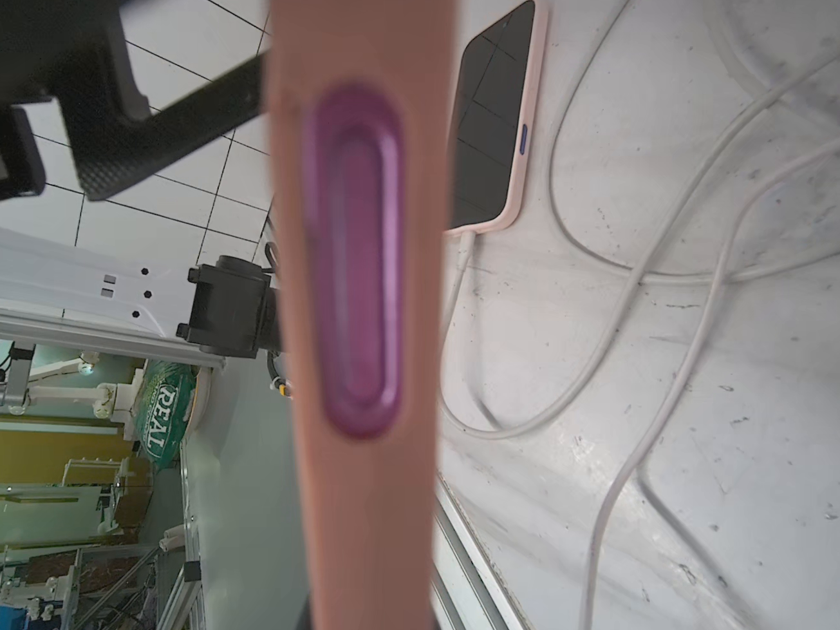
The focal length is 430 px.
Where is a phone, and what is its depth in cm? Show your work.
Location: (501, 59)
Edges: (476, 232), (508, 12)
Size in pixels = √((508 − 476)² + (232 − 12)²) = 222 px
Actual size ≈ 15.2 cm
Distance from the camera = focal length × actual size / size in pixels = 430 × 15.2 / 222 = 29.4 cm
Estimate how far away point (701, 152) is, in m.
0.202
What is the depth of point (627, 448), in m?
0.206
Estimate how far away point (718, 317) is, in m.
0.185
